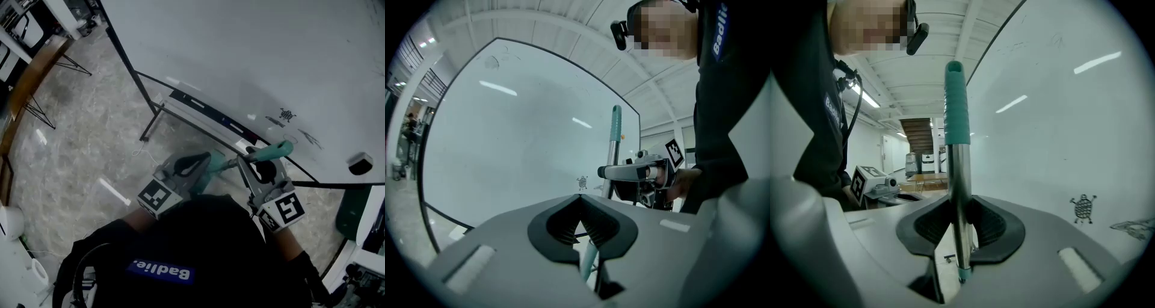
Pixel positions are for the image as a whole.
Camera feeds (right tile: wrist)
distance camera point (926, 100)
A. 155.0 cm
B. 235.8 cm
B
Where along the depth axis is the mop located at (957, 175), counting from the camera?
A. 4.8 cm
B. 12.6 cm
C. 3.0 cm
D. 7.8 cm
D
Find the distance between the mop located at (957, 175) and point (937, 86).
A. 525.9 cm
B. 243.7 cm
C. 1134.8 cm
B
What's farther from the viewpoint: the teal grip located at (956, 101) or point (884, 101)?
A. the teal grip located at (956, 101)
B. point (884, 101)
B
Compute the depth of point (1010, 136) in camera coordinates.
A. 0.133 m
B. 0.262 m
B
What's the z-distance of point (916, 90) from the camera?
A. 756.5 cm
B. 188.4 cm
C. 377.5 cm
B
